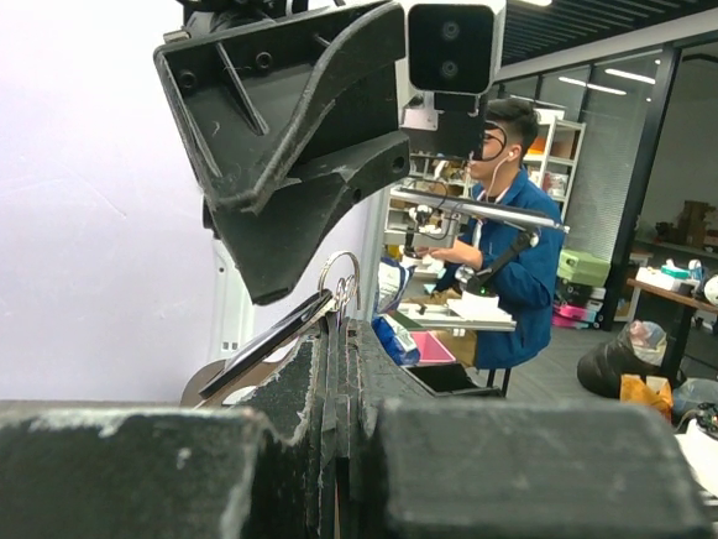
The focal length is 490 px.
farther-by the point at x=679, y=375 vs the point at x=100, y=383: 212.3 cm
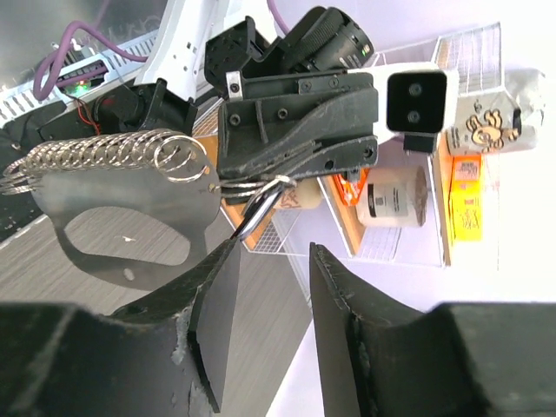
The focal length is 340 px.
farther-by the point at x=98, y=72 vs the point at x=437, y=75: 26.2 cm
